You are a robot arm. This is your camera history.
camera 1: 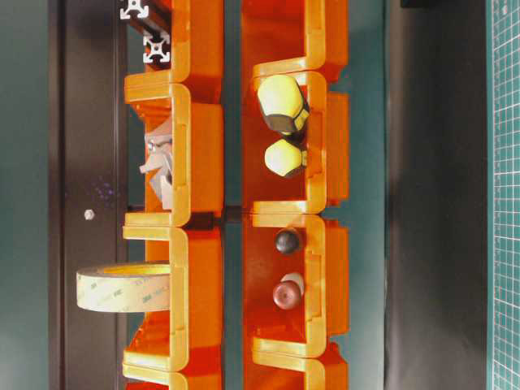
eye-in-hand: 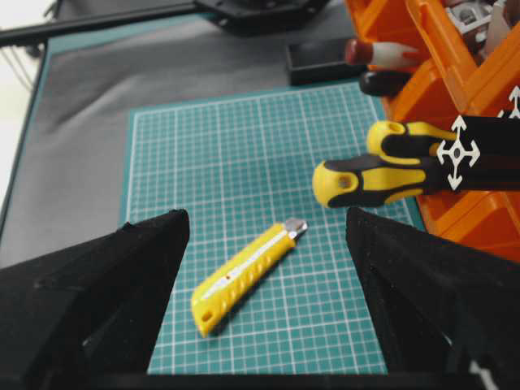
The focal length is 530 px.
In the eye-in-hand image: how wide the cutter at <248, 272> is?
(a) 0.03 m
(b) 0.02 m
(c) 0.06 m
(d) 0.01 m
a

